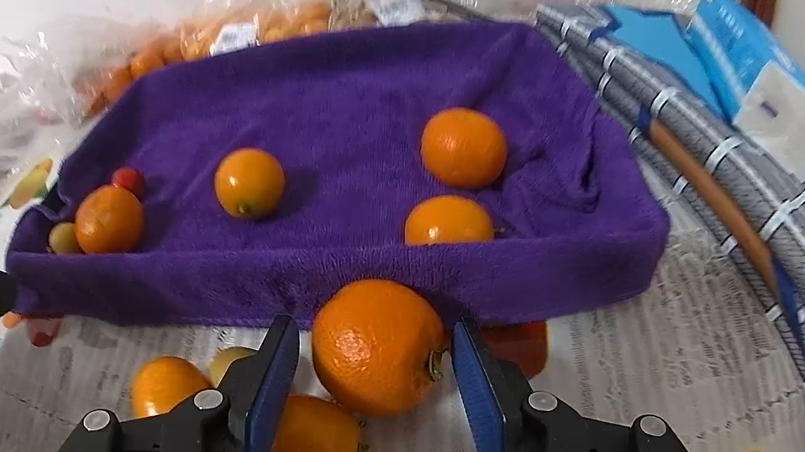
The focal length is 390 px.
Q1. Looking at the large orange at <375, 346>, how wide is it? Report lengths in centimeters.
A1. 3.9

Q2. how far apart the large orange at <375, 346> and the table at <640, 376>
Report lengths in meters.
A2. 0.103

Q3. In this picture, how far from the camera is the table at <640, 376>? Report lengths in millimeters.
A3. 112

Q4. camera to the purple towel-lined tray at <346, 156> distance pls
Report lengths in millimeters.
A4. 208

